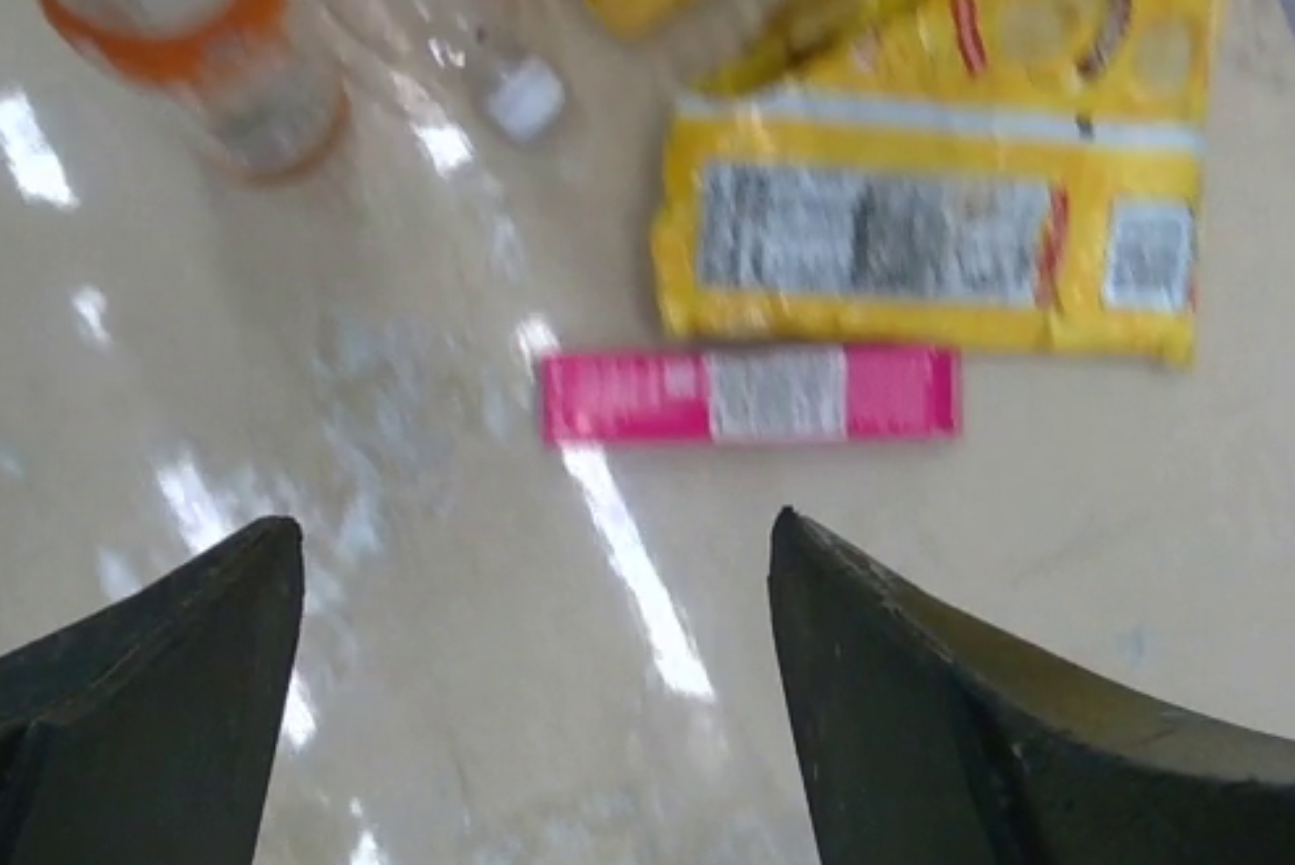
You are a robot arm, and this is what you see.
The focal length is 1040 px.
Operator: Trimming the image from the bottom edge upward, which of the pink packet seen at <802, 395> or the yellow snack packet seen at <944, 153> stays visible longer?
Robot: the yellow snack packet
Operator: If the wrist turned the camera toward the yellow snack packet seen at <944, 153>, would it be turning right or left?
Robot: right
